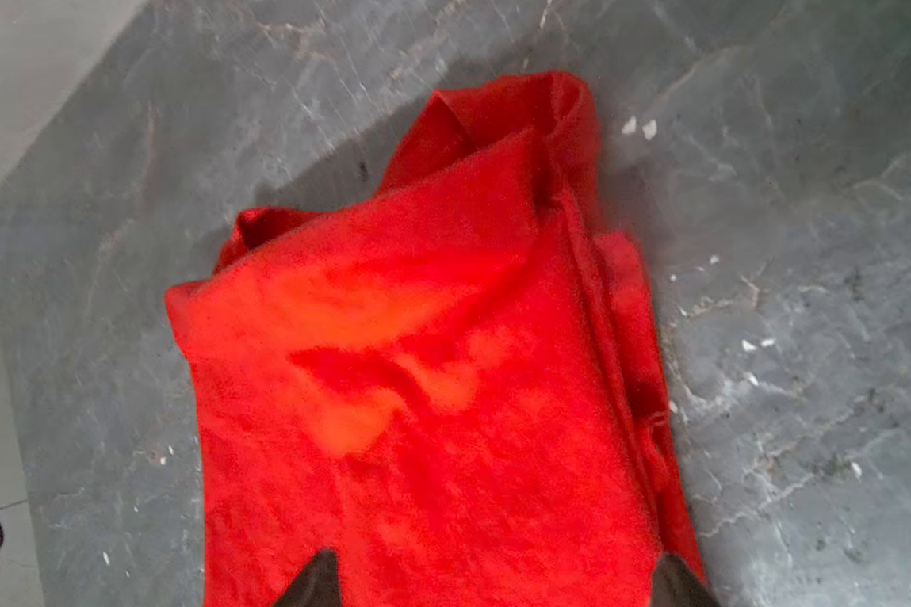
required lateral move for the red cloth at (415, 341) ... left
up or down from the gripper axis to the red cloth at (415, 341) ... down
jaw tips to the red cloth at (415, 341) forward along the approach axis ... 4.2 inches
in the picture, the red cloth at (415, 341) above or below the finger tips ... above
